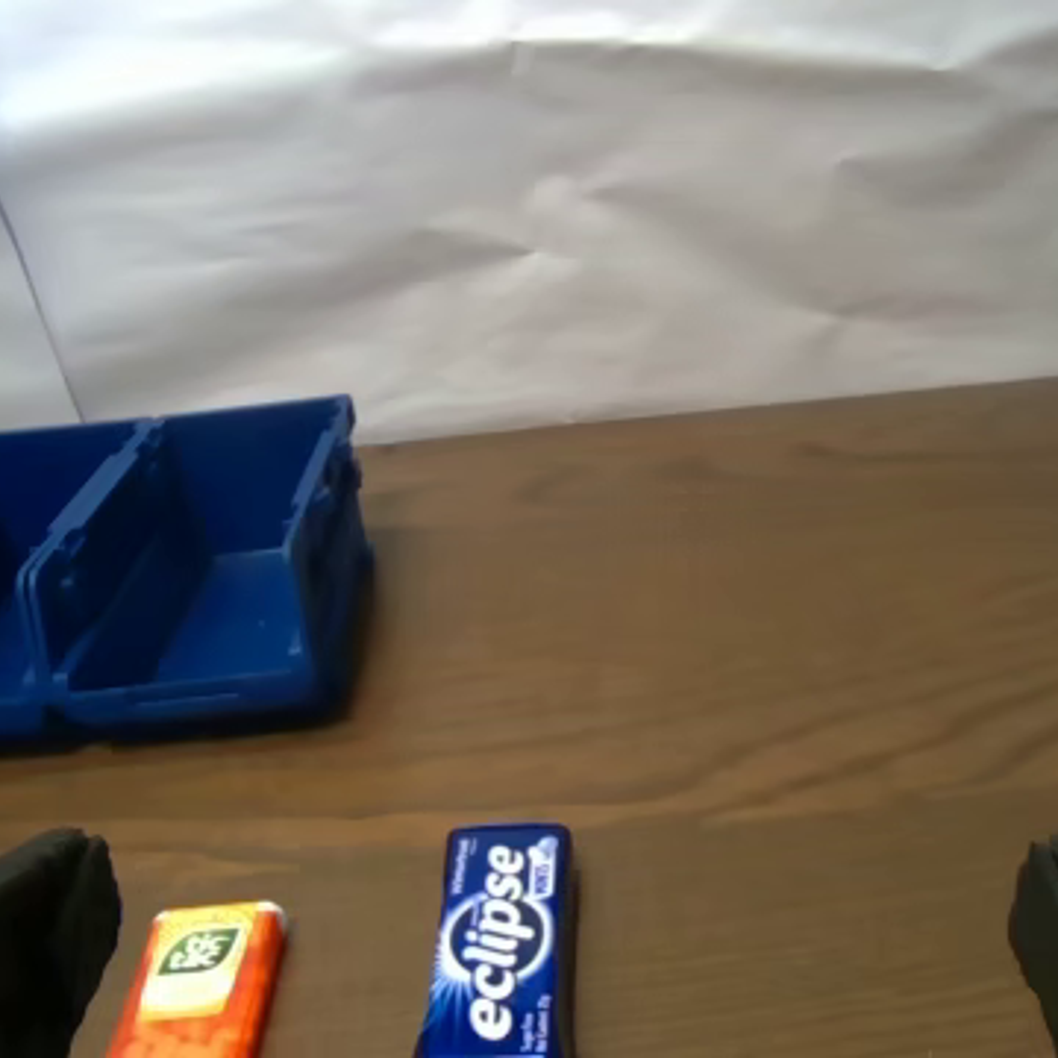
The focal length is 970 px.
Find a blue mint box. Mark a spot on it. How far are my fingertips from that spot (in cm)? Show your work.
Where the fingertips would meet: at (579, 834), depth ~ 9.9 cm
Blue mint box: at (501, 1003), depth ~ 24.6 cm
Forward = object depth - fingertip depth = 24.6 - 9.9 = 14.7 cm
Right of the fingertips ~ -2.0 cm
Down from the fingertips ~ 8.9 cm
Total distance = sqrt(forward**2 + right**2 + down**2) = sqrt(14.7**2 + (-2.0)**2 + 8.9**2) = 17.3 cm
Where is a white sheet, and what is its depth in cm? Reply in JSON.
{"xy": [480, 210], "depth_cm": 55.2}
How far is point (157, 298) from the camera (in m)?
0.565
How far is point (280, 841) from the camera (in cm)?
33.4
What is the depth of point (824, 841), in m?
0.315
